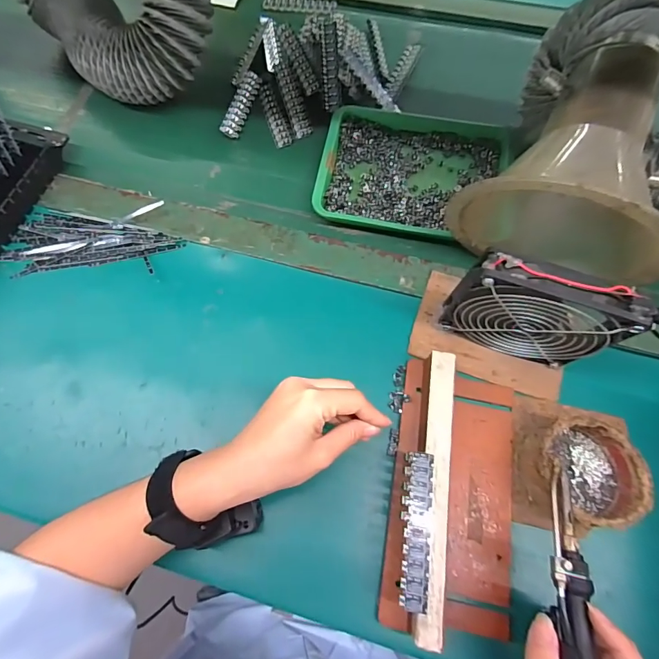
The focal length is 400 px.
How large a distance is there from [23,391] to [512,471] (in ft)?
1.529

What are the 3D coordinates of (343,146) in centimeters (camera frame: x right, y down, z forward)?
(1.6, -22.4, 49.3)

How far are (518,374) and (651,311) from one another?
0.135m

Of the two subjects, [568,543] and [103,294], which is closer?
[568,543]

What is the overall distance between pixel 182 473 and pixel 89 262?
0.282 metres

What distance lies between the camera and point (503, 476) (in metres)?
0.369

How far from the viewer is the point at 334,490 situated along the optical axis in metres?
0.370

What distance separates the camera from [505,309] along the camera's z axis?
13.22 inches

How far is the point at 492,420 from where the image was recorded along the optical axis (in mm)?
389

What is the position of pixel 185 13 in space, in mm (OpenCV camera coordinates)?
(-164, -358, 439)

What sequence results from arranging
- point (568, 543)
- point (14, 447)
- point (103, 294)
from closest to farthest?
point (568, 543) < point (14, 447) < point (103, 294)

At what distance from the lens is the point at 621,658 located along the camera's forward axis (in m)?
0.265

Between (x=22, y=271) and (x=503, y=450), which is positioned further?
(x=22, y=271)

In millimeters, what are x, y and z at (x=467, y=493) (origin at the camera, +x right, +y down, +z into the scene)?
(117, 141, 362)

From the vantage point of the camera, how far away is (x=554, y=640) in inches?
10.83

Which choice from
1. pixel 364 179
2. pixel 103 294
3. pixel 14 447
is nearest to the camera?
pixel 14 447

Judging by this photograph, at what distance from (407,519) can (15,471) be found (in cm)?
34.1

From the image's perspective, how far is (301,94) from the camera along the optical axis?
0.517m

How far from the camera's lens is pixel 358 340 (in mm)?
415

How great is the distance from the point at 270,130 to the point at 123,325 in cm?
30.7

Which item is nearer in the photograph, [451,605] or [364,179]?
[451,605]

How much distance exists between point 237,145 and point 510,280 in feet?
1.232

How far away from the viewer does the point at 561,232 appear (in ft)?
1.366
